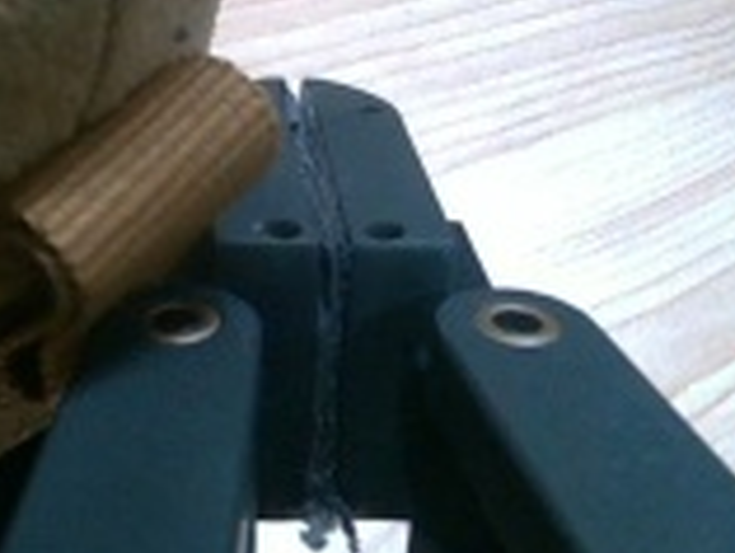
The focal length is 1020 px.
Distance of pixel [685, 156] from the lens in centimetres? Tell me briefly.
Roughly 27.3 centimeters.
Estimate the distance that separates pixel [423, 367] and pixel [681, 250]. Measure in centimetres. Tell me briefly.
18.0 centimeters or so.
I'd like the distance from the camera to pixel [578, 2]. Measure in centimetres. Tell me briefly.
Estimated at 29.9 centimeters.
